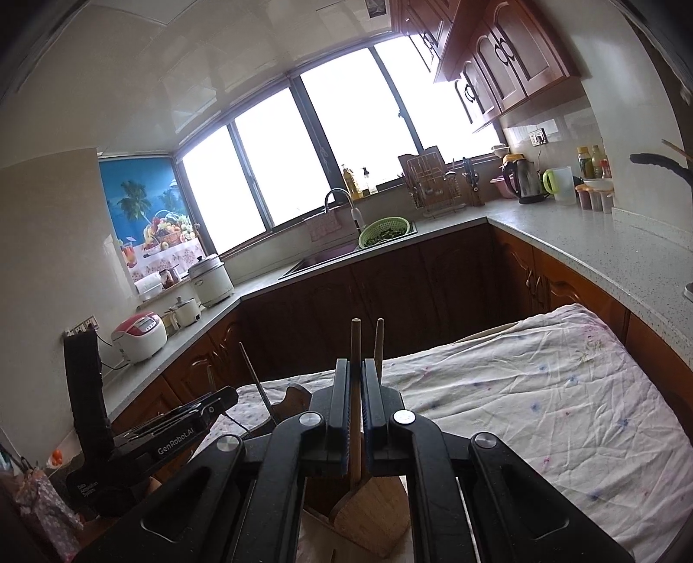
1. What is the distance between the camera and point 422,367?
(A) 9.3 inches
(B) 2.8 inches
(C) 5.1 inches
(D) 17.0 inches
D
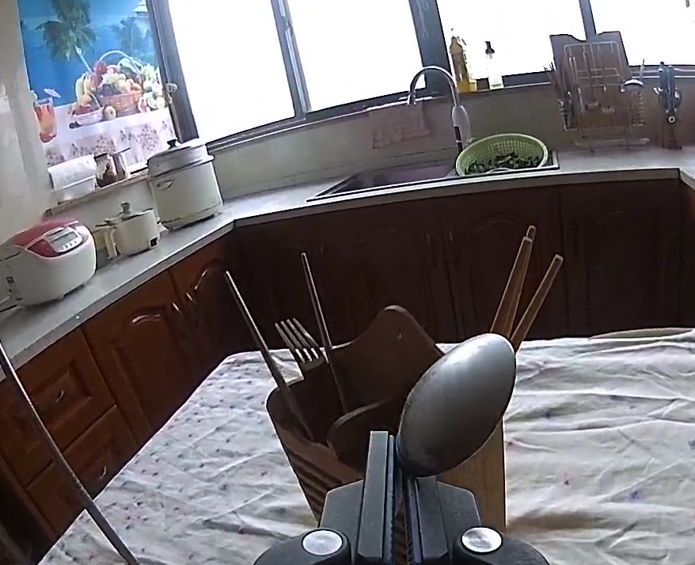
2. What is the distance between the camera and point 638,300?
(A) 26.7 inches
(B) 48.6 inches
B
